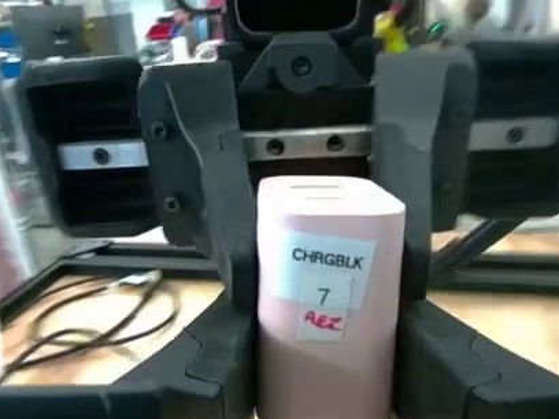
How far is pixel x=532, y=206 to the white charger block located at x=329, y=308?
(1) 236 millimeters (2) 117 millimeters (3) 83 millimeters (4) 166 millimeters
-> 2
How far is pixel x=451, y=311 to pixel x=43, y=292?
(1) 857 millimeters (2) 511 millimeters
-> 2
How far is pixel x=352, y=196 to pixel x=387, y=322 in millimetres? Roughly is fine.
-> 25 millimeters
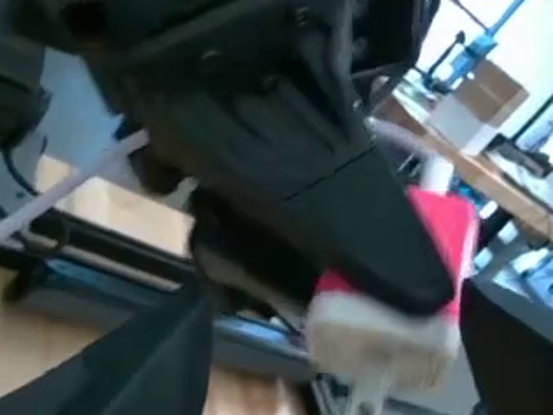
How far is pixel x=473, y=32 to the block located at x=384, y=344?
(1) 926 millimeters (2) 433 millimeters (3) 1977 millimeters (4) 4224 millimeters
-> 4
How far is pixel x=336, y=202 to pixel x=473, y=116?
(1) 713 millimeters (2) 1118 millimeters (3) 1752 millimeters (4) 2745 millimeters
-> 2
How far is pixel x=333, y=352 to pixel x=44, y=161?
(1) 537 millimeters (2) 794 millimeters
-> 1
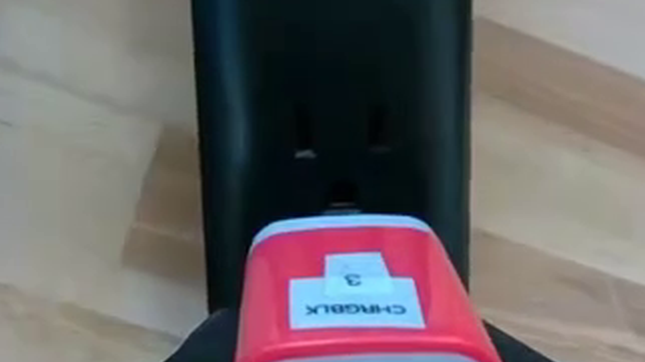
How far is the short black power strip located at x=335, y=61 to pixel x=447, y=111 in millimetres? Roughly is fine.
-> 19 millimeters
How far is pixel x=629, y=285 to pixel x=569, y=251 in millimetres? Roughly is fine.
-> 15 millimeters
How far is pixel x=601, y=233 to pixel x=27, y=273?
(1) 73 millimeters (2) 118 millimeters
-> 2
